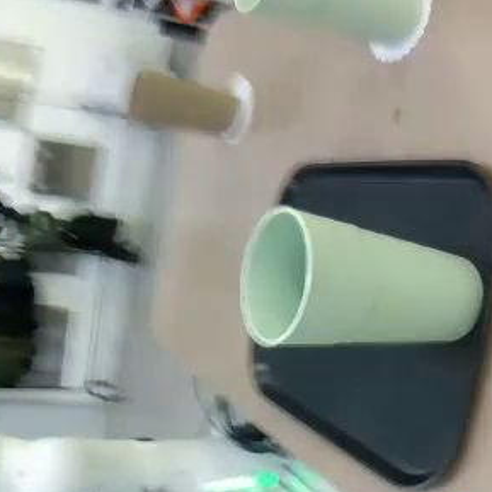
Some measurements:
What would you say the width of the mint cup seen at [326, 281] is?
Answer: 7.5 cm or so.
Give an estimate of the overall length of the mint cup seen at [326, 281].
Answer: Maybe 17.3 cm.
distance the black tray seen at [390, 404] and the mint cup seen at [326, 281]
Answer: I'd say 19.8 cm.
